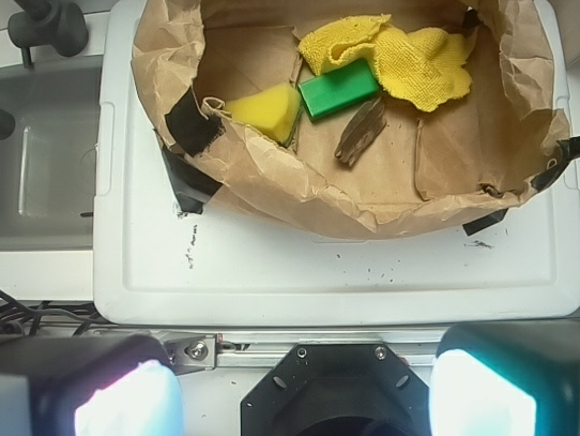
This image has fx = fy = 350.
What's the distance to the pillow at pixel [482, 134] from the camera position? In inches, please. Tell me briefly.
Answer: This image doesn't seem to have a pillow in it.
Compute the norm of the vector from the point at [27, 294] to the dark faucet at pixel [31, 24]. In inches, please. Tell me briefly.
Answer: I'd say 9.4 inches.
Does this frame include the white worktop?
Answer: Yes.
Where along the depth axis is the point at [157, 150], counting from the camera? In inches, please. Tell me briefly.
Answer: Roughly 11.8 inches from the viewpoint.
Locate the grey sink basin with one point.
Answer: [31, 152]
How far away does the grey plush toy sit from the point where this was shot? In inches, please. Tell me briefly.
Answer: The camera can't see the grey plush toy from here.
